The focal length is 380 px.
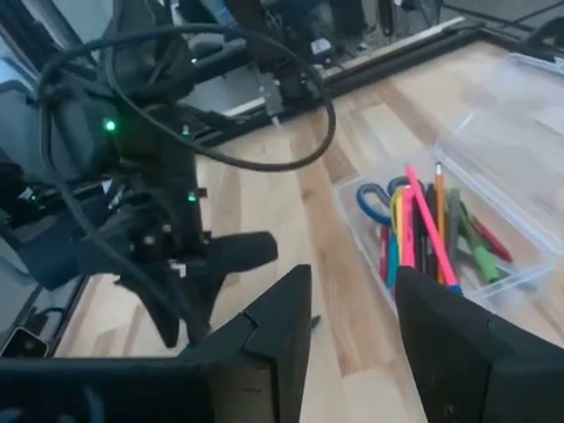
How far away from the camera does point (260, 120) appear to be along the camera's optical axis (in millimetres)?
753

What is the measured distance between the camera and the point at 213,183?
644 mm

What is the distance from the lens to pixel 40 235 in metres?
1.74

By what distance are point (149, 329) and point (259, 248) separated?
0.624 ft

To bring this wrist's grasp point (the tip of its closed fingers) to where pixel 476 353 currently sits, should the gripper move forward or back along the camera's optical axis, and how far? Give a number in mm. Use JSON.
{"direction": "back", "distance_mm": 48}

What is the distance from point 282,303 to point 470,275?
28.4 cm

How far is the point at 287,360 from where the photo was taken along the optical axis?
0.07 metres

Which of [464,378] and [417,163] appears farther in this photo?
[417,163]

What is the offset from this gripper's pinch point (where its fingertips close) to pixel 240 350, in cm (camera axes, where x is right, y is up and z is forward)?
(-2.8, -0.2, -4.7)

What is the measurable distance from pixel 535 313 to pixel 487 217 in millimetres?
114

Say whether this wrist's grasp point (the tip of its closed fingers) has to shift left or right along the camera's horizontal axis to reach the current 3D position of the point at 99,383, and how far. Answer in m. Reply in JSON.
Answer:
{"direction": "left", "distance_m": 0.038}

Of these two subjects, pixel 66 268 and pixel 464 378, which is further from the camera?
pixel 66 268

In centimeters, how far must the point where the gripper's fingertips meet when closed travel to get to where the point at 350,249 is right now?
29.4

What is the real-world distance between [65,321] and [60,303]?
4.2 centimetres

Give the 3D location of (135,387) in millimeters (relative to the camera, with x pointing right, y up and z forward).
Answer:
(-14, -17, 37)

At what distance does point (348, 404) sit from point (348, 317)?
76 millimetres

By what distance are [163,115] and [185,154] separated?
3.5 cm

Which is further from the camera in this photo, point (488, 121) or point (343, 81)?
point (343, 81)

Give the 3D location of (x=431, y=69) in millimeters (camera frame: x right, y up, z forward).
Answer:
(269, 254, 664)

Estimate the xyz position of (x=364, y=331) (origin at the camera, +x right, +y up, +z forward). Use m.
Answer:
(0.070, -0.101, 0.315)

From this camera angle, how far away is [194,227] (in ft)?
1.11

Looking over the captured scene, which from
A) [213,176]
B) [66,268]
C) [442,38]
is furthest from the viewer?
[66,268]

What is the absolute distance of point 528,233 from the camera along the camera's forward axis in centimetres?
32.1

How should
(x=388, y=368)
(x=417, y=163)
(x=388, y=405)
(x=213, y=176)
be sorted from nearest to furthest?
(x=388, y=405) → (x=388, y=368) → (x=417, y=163) → (x=213, y=176)

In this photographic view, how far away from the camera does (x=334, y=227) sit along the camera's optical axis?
1.429 ft

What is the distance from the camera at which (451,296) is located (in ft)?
0.27

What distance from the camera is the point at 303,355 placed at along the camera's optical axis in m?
0.09
